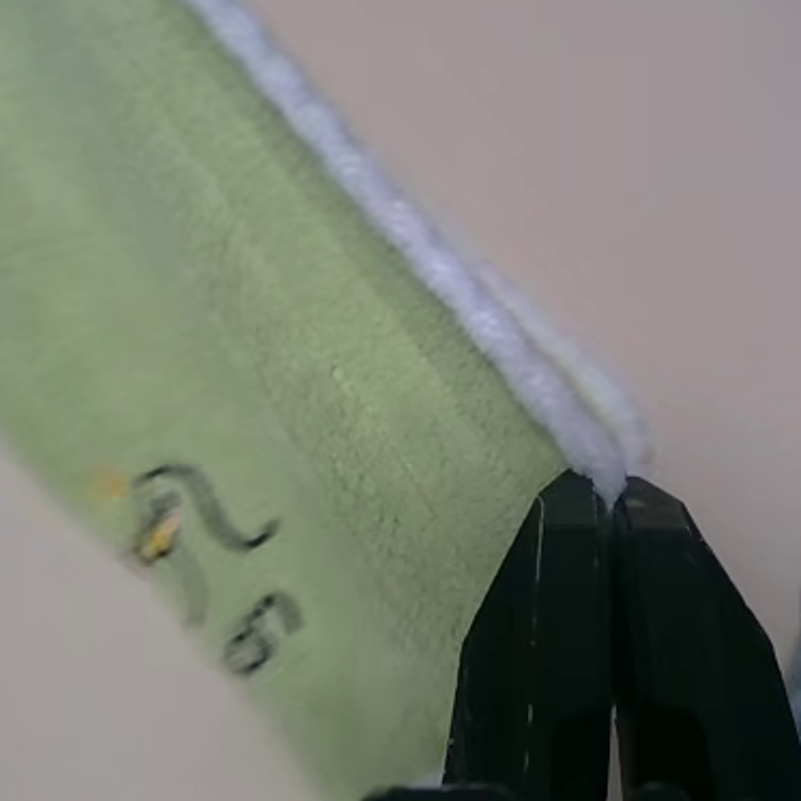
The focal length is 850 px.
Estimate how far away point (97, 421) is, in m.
0.170
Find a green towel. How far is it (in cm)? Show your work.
Pixel: (78, 198)
Edges: (14, 448), (329, 178)
Apparent size = sqrt((329 - 14)**2 + (448 - 178)**2) = 415 px
Physical size ~ 8.5 cm
Distance = focal length * physical size / apparent size = 850 * 8.5 / 415 = 17.4 cm
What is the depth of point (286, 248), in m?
0.175
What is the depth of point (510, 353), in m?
0.169
